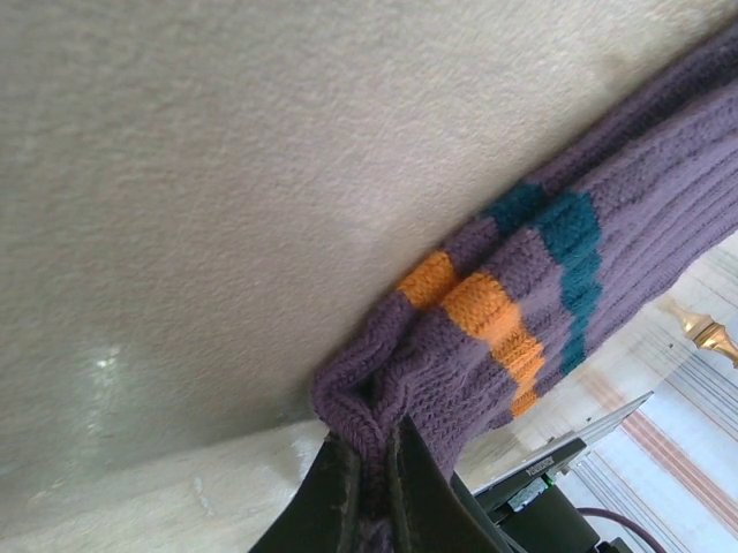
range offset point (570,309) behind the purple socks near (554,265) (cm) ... 2.7
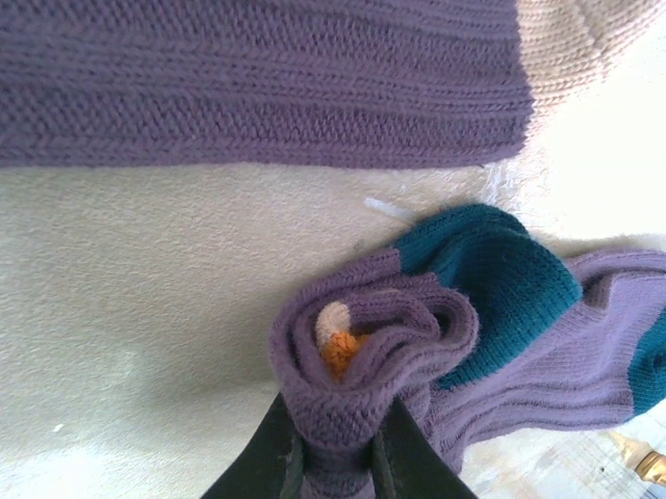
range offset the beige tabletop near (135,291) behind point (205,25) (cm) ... 2.3
